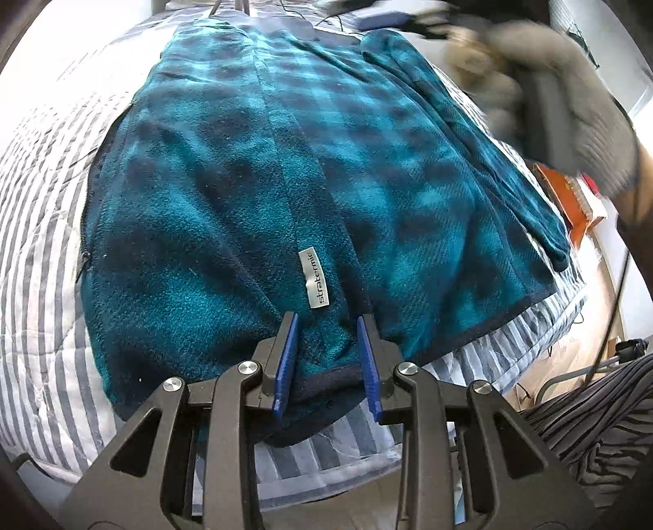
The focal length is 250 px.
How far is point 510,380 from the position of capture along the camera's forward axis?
15.1cm

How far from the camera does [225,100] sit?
0.162 m

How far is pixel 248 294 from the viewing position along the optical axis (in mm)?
114

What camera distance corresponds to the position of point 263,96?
176mm

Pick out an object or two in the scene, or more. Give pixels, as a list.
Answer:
- grey-striped quilt [44,228]

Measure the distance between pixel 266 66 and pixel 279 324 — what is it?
0.877 feet

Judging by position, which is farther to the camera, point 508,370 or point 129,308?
point 508,370

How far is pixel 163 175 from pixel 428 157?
0.212m

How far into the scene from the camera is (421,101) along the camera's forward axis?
0.267m

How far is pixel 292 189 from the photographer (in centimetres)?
14.3

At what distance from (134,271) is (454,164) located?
26.4 cm

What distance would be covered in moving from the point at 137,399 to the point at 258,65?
0.299 metres

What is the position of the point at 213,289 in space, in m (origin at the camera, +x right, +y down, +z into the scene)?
(-0.051, 0.013, 0.107)

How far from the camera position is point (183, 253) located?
0.106 metres

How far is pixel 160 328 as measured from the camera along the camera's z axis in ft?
0.292

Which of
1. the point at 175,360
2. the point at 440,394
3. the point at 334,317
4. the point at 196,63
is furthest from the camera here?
the point at 196,63

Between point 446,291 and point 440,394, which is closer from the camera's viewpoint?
point 440,394

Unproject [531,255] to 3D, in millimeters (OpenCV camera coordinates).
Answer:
(210, -6, 192)
